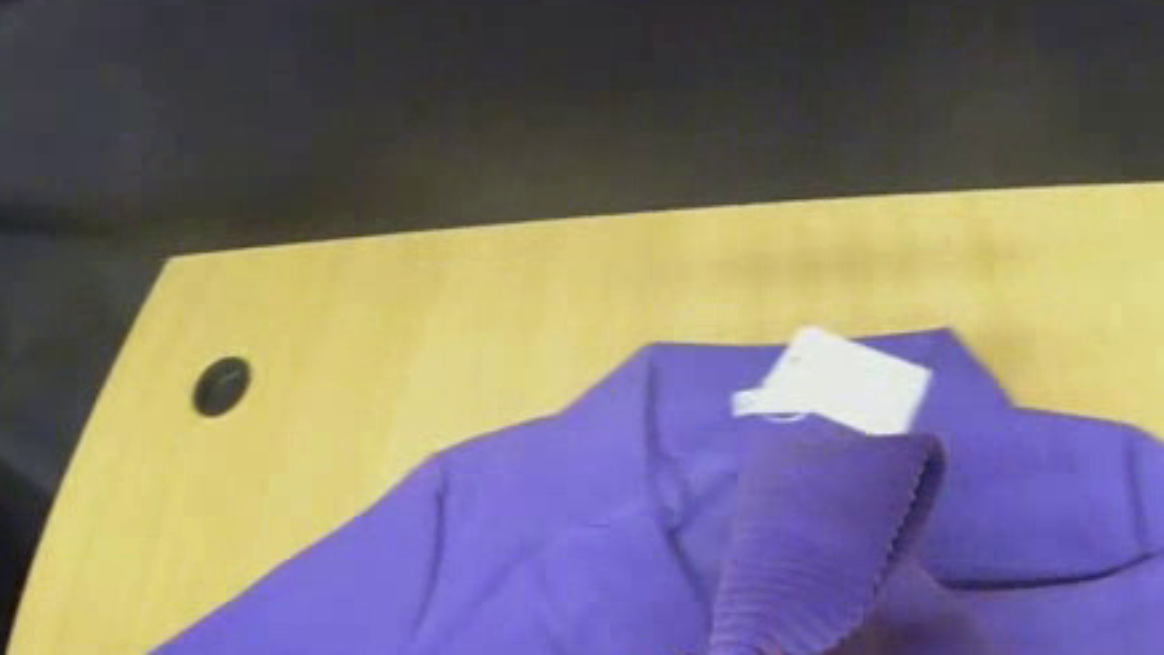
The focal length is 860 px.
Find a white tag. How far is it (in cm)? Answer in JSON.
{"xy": [835, 382], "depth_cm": 45.2}
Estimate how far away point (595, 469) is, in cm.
43.6
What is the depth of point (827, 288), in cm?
51.4
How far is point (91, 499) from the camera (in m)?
0.492
